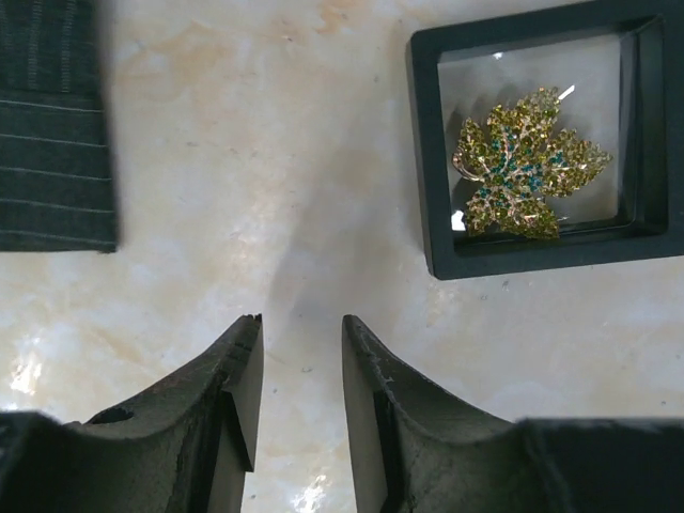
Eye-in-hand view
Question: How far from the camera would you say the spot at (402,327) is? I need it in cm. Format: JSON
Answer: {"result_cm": 16.9}

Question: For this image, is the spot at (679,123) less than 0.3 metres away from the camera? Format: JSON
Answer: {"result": true}

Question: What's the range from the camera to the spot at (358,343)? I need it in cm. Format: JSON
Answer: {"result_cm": 11.3}

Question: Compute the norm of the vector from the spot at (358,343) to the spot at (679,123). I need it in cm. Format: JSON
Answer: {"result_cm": 10.5}

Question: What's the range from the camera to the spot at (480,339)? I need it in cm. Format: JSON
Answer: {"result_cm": 16.9}

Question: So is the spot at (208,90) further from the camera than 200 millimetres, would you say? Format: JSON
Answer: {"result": false}

